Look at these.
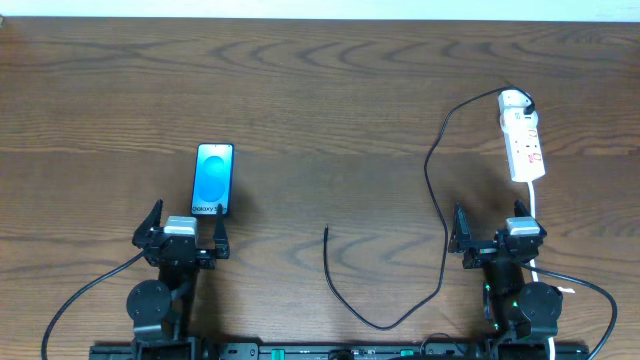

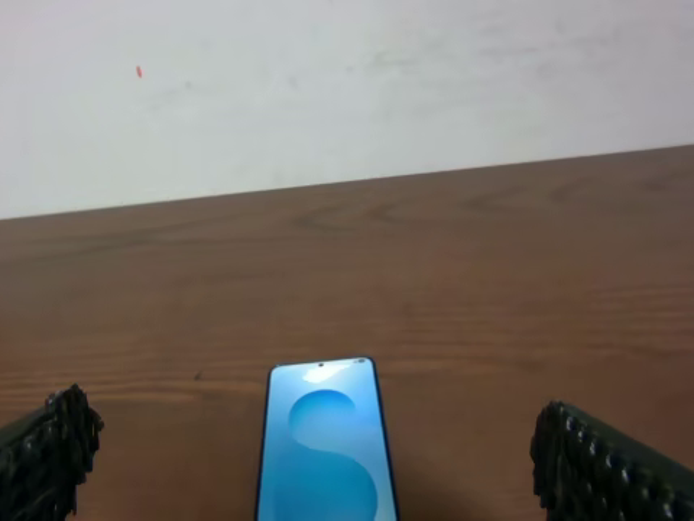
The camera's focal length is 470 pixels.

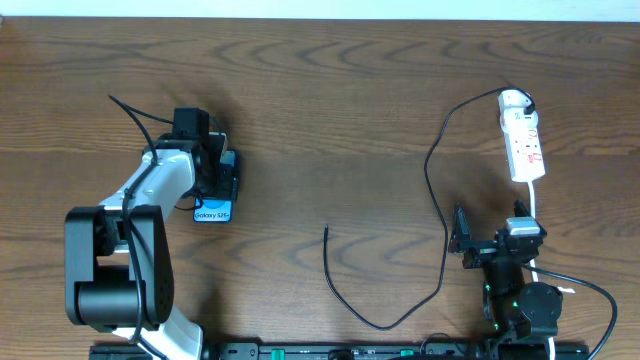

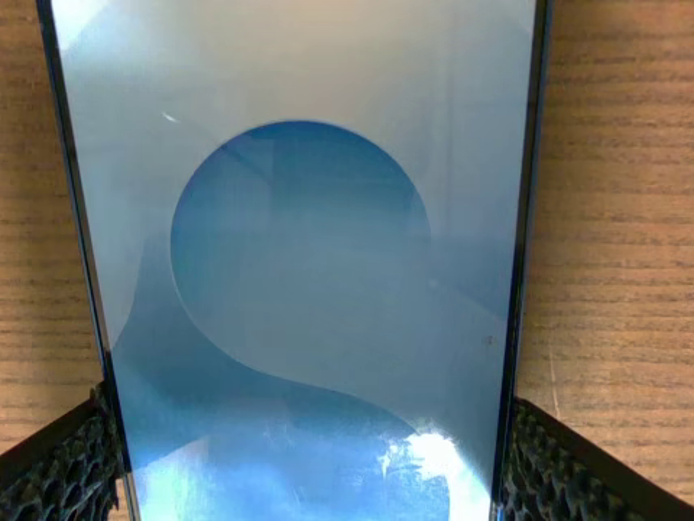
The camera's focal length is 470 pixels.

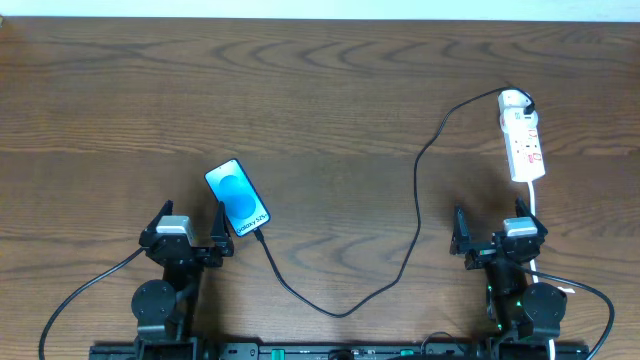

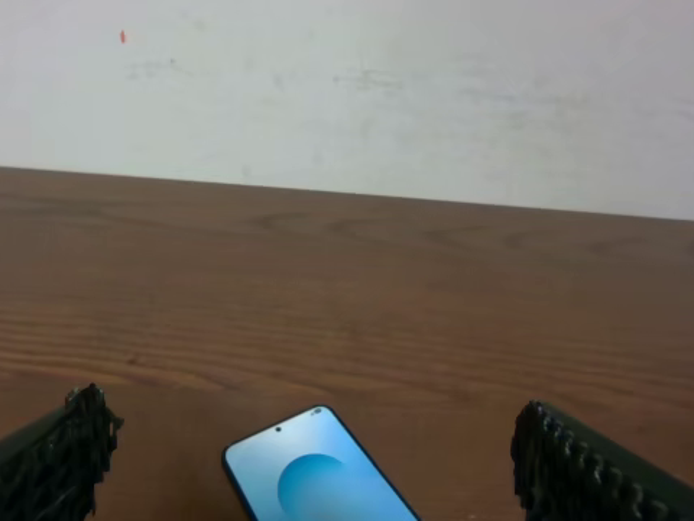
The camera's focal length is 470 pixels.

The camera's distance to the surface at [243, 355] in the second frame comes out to 0.354 metres.
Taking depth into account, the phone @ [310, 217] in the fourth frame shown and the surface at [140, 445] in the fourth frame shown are 0.058 metres apart.
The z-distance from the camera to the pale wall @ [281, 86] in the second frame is 0.546 metres.
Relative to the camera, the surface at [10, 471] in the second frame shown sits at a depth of 0.071 metres.
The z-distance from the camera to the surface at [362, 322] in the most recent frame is 0.393 metres.
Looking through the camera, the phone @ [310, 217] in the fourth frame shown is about 0.082 metres away.
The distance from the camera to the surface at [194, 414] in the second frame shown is 0.309 metres.
